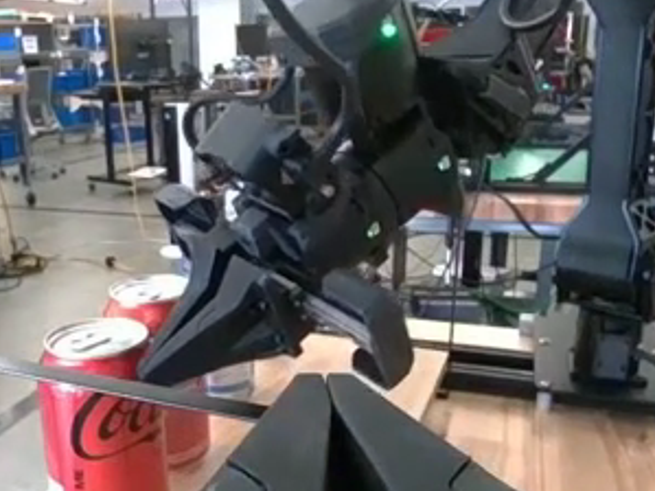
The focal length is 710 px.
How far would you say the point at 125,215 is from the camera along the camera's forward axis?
16.270ft

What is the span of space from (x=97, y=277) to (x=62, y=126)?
72.83 inches

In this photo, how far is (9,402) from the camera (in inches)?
95.07

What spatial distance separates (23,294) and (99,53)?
6.845ft

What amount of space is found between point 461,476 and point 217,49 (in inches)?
204.11

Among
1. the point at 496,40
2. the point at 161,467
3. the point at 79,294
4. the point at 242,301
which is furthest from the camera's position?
the point at 79,294

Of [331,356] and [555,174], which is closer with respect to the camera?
[331,356]

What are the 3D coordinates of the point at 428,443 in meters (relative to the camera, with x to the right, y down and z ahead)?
(0.011, 0.022, 0.079)

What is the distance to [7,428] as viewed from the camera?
223.9 cm

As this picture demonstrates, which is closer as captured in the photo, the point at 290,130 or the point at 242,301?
the point at 290,130

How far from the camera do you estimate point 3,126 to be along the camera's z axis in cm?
481.2

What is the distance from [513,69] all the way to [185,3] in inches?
189.59

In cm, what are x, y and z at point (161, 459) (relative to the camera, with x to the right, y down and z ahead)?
(-9.2, 11.8, 37.9)

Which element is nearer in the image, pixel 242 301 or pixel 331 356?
pixel 242 301

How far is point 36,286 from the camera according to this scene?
146.89 inches

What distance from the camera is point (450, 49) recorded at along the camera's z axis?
0.44 m

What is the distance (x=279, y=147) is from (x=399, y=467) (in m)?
0.25

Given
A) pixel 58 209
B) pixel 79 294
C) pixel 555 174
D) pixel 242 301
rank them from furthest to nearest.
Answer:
pixel 58 209 → pixel 79 294 → pixel 555 174 → pixel 242 301

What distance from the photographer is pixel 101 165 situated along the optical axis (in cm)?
534.7

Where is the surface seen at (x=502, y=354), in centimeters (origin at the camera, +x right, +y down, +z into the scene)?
(17.6, 11.1, 73.7)

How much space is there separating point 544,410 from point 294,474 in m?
0.64

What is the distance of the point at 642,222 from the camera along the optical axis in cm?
62.2

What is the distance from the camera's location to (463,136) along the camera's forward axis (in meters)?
0.41
